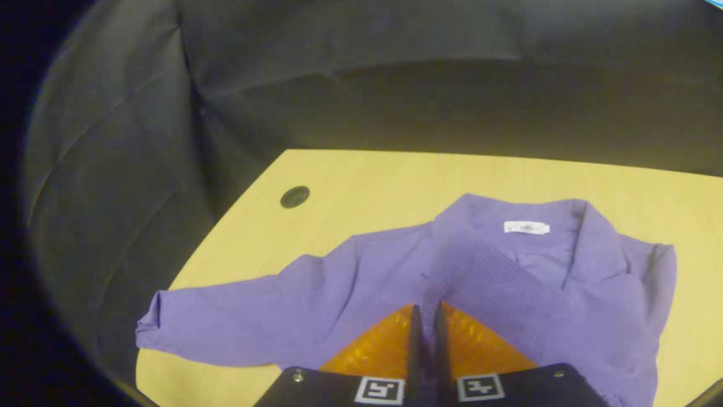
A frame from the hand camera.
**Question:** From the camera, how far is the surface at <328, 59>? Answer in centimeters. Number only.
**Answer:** 39.8

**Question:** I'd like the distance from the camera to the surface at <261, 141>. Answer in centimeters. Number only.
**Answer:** 66.6

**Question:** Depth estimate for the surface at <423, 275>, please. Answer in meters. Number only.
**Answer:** 0.264

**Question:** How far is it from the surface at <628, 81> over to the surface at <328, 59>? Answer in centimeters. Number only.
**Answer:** 46.9

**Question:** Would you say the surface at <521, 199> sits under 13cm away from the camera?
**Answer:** No

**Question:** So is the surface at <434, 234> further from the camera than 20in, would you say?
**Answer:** No

